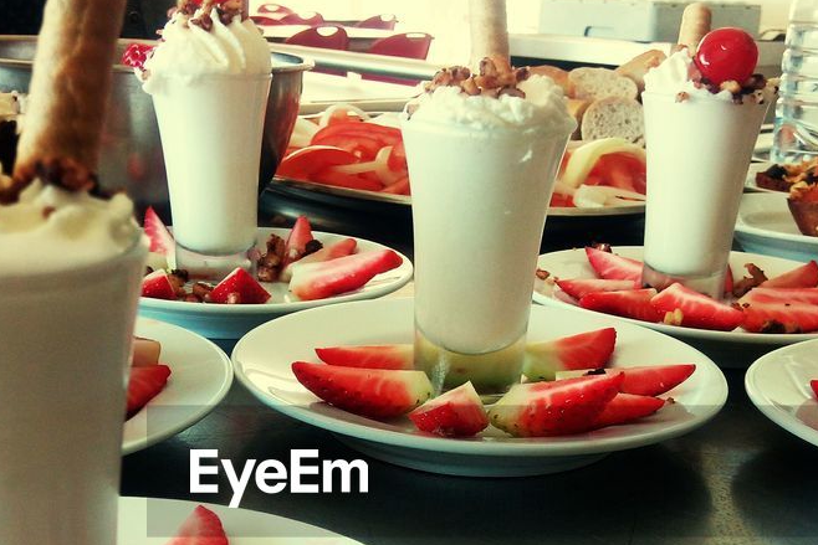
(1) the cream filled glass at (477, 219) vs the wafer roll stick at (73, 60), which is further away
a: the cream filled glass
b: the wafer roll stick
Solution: a
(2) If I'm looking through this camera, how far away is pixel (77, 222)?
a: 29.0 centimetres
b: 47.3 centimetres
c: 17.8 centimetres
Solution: a
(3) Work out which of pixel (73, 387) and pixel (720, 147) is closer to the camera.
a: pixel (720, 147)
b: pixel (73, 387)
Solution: b
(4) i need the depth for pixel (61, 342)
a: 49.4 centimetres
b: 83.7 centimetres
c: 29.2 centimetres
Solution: c
